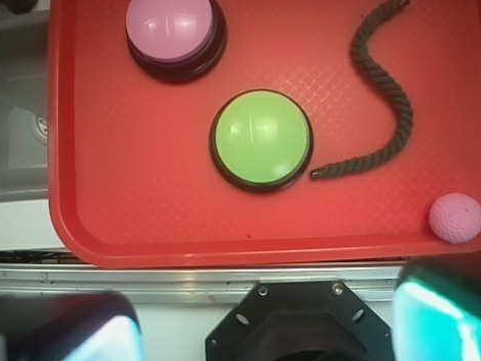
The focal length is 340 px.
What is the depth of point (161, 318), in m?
0.292
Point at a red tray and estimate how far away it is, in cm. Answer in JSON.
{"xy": [165, 228], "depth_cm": 29.5}
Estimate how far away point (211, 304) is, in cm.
29.2
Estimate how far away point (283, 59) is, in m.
0.293
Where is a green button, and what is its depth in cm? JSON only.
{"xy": [262, 139], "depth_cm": 26.3}
